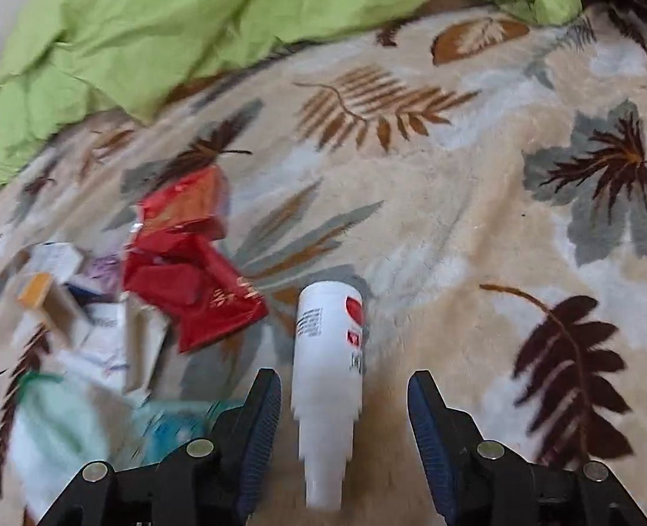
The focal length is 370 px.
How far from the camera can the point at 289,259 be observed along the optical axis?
21.6cm

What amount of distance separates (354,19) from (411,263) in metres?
0.374

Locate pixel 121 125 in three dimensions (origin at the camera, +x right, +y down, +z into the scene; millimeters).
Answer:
(-283, -194, 429)

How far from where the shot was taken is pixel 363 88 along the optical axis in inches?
12.24

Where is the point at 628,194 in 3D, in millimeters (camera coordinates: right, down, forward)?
(193, -47, 169)

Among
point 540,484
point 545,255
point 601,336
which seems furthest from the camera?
point 545,255

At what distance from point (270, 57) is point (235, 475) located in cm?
47.5

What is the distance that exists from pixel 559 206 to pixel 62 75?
2.001ft

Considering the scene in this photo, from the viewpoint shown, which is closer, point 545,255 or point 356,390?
point 356,390

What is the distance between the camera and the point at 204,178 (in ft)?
0.825

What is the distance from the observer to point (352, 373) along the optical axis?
0.145m

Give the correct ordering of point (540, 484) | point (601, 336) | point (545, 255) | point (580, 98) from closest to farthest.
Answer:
point (540, 484), point (601, 336), point (545, 255), point (580, 98)

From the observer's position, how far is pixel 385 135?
0.258m

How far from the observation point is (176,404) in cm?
16.3

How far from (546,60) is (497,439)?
30.6 cm

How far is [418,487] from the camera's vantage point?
0.402 feet

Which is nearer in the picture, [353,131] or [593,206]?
[593,206]

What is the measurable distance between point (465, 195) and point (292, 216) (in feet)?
0.357

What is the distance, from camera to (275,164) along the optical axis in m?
0.274

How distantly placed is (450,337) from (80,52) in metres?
0.561

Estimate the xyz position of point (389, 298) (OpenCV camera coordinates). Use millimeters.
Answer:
(33, 18, 181)

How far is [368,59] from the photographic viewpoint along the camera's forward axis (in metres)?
0.348

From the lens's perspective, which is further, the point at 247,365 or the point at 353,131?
the point at 353,131
